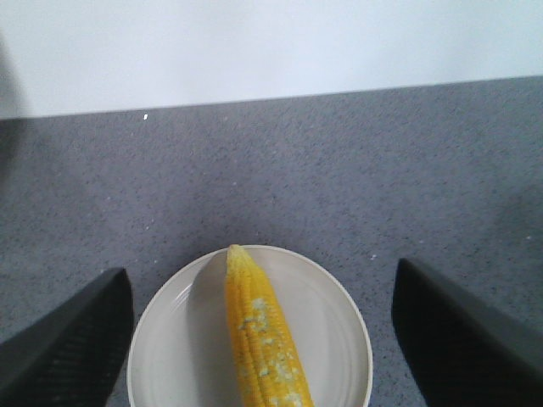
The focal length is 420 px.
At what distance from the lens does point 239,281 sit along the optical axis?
36.2cm

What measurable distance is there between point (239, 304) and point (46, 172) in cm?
32.3

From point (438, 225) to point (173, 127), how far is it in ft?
1.15

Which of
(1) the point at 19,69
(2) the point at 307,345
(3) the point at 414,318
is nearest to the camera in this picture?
(3) the point at 414,318

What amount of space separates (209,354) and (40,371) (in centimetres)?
31.3

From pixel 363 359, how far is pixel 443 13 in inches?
16.80

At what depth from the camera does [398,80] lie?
0.61m

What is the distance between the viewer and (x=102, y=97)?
0.57m

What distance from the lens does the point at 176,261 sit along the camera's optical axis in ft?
1.42

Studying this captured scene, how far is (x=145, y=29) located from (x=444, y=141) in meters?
0.40

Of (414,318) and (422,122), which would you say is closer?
(414,318)

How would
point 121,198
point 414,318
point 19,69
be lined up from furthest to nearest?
point 19,69 > point 121,198 > point 414,318

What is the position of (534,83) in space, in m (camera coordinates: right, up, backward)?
(0.396, 0.143, -0.615)

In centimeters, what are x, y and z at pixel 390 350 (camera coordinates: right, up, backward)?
(11.2, -14.8, -36.9)

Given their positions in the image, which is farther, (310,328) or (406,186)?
(406,186)

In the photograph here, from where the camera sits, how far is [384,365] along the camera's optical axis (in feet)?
1.18

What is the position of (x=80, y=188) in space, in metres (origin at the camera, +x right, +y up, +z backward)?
(-0.217, -0.008, -0.502)

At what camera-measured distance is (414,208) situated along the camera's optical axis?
0.47 metres

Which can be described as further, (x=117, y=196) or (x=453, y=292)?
(x=117, y=196)

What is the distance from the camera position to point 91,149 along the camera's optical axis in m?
0.55

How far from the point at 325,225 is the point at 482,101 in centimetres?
31.6

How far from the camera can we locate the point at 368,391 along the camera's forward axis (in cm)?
32.1

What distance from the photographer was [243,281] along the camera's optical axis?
362 mm
